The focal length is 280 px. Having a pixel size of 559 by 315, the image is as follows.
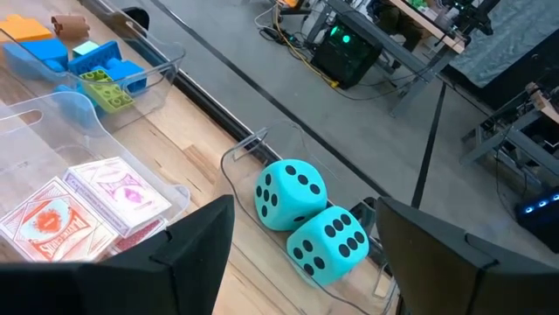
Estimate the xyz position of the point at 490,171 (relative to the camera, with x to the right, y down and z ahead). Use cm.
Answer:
(242.1, 15.6, 323.0)

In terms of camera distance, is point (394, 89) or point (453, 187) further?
point (394, 89)

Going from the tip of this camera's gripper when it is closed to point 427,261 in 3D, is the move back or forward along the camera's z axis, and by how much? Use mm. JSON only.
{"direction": "back", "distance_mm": 34}

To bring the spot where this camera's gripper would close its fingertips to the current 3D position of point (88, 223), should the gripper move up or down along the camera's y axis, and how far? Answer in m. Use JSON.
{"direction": "down", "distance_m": 0.047}

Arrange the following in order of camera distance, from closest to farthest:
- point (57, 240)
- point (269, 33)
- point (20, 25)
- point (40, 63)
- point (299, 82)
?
point (57, 240)
point (40, 63)
point (20, 25)
point (299, 82)
point (269, 33)

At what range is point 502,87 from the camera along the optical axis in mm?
4719

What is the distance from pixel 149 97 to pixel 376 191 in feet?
6.13

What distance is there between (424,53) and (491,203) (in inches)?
63.06

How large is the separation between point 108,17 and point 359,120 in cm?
234.7

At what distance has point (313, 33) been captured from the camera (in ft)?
9.92

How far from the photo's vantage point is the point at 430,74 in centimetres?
267.2

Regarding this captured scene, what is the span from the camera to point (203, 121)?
504mm

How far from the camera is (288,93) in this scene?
7.787 feet

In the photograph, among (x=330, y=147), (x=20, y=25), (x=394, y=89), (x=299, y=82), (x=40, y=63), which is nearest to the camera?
(x=40, y=63)

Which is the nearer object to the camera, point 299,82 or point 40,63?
point 40,63

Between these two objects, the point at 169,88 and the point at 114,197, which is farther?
the point at 169,88

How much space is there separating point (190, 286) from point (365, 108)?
2.94m

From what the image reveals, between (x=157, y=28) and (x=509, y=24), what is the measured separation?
519.6 cm

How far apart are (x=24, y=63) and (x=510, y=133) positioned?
341.9 centimetres

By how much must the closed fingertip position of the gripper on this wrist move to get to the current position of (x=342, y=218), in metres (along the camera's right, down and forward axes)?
(0.077, 0.063, 0.280)

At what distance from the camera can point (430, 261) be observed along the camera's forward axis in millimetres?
74

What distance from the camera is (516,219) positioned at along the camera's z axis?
2810 millimetres

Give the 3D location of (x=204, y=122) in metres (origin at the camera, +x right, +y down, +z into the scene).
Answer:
(-0.132, -0.064, 0.504)

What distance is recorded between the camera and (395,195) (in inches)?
84.22

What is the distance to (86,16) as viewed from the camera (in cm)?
52.9

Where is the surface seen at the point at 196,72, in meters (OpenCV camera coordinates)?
(-0.581, -0.608, 2.009)

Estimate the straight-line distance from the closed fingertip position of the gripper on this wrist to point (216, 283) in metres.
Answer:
0.04
